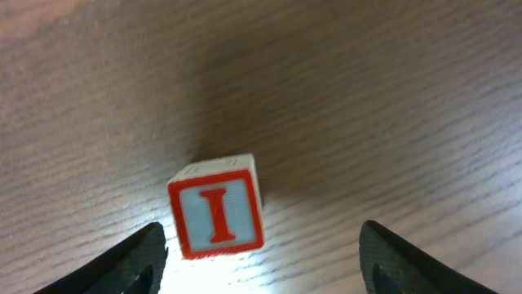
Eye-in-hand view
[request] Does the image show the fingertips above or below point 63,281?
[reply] above
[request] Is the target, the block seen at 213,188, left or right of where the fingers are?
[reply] left
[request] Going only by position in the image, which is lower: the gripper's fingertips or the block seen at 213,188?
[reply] the gripper's fingertips
